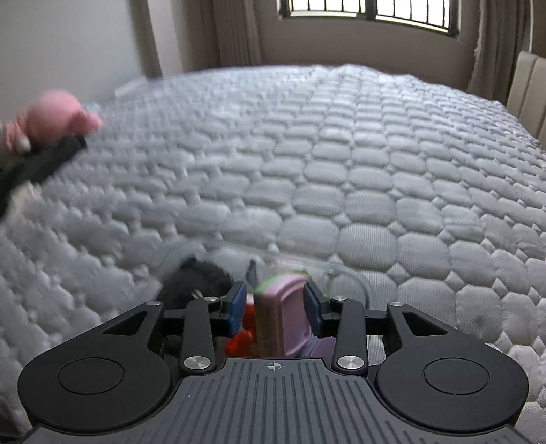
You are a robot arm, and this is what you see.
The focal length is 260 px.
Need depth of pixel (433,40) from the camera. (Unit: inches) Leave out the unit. 48.4
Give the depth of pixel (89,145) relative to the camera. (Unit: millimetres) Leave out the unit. 577
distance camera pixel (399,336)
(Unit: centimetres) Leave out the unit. 6.4
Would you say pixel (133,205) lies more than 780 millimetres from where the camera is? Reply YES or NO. NO
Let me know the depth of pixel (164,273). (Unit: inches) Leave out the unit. 10.9
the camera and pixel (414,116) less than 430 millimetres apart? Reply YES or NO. NO
